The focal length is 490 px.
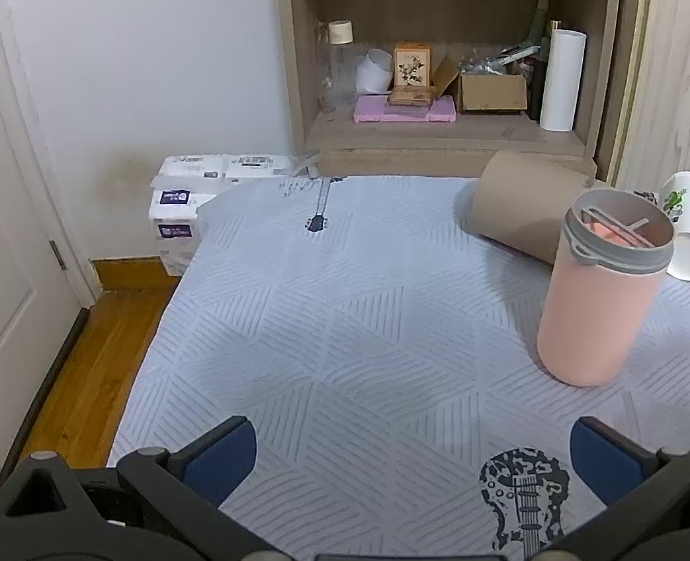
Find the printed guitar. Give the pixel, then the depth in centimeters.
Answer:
(524, 497), 23.1 centimeters

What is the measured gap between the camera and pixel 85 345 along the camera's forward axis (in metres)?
1.38

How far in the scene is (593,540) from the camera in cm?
5.8

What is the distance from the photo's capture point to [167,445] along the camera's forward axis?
275mm

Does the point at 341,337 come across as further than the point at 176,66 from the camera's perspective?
No

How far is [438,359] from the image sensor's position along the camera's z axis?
0.31m

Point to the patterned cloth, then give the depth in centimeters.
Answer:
[376,321], 34.0 centimeters

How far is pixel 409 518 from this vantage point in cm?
23.0

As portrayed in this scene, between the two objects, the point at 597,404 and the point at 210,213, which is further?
the point at 210,213

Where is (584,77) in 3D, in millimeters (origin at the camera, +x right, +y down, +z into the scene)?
(383, -342, 698)

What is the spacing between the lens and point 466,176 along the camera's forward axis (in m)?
0.75

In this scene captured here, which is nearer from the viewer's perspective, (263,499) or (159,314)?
(263,499)

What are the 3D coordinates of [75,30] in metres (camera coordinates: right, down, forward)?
(-0.697, -0.628, 0.994)

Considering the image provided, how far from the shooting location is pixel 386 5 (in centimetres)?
86.4

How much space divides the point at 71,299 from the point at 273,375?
1378 mm

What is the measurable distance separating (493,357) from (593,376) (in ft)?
0.22

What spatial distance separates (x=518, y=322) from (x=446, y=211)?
147 mm

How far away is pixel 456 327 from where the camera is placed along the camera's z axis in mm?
330

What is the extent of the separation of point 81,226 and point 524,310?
1.44 meters
